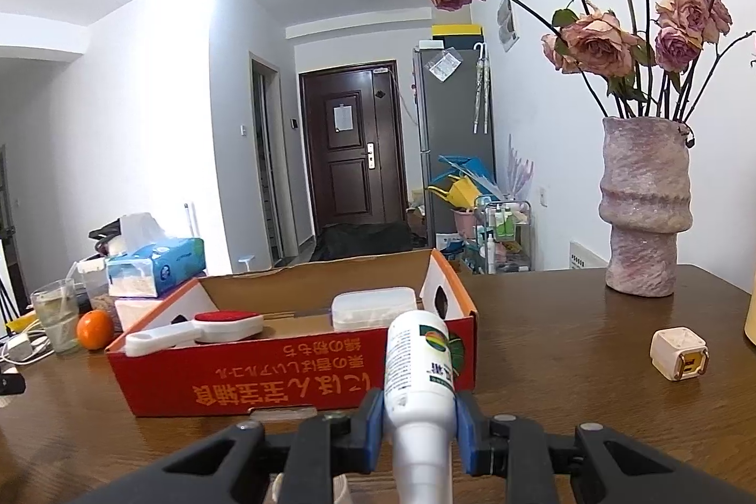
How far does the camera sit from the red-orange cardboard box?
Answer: 29 centimeters
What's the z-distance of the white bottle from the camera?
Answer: 13 centimeters
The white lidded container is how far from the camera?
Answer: 30 centimeters
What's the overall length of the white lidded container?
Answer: 6 centimeters
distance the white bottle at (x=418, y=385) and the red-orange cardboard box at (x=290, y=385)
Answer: 20 centimeters
